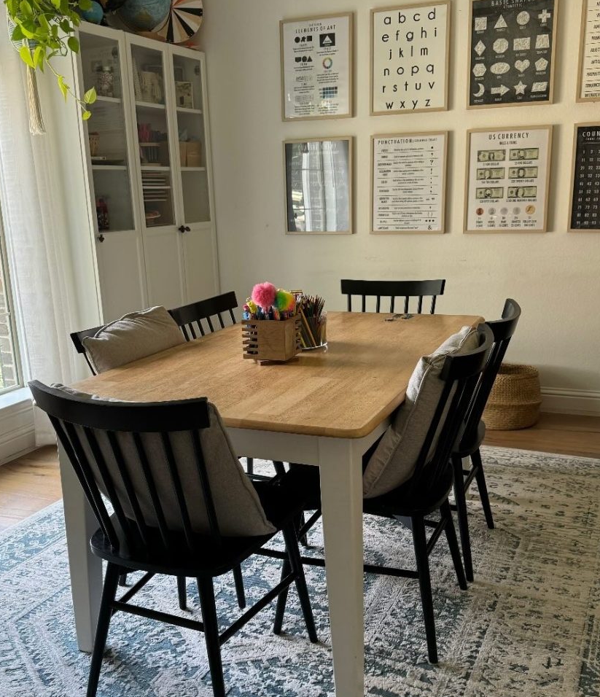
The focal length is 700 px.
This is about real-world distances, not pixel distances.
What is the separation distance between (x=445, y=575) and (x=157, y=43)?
3135 millimetres

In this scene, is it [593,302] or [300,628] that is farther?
[593,302]

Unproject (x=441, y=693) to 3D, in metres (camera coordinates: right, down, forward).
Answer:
(0.36, 0.88, 1.82)

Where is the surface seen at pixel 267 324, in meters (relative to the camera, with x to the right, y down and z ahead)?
(-0.10, -0.08, 2.16)

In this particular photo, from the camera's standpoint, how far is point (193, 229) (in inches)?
171

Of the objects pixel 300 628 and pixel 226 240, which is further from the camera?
pixel 226 240

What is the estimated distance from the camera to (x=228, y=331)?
8.93 ft

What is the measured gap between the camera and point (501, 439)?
3.59 metres

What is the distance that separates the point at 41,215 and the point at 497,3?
257 cm

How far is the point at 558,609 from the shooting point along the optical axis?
214 cm

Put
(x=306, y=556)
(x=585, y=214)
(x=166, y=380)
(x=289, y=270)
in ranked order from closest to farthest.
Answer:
(x=166, y=380)
(x=306, y=556)
(x=585, y=214)
(x=289, y=270)

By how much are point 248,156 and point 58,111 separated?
1314mm

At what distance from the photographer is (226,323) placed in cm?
451

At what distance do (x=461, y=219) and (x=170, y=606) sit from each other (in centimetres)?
270

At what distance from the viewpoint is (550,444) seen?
3504mm

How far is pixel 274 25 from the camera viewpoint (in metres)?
4.15

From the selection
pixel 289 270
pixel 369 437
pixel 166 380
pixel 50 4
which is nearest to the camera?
pixel 369 437

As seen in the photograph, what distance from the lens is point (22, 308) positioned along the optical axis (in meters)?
3.43

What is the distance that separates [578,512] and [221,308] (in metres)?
1.62

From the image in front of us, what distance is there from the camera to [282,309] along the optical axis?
2.17 m

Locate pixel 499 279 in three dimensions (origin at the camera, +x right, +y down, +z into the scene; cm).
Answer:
(112, -39, 399)

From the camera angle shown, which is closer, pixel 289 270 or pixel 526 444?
pixel 526 444

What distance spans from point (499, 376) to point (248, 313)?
1.96 metres
